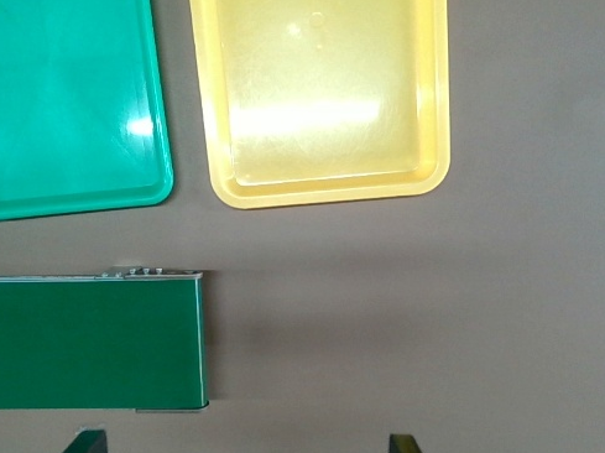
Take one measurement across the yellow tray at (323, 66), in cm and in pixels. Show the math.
Actual size ≈ 26.6 cm
Opposite edges: (200, 90), (446, 86)
Apparent size = √((446 − 200)² + (90 − 86)²) = 246 px
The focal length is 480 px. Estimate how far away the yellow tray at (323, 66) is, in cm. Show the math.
Distance = focal length × actual size / apparent size = 480 × 26.6 / 246 = 51.9 cm
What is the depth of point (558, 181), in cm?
54.9
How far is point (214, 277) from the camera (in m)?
0.580
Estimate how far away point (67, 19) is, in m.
0.525
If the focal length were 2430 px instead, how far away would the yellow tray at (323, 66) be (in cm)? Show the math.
Distance = focal length × actual size / apparent size = 2430 × 26.6 / 246 = 262.8 cm
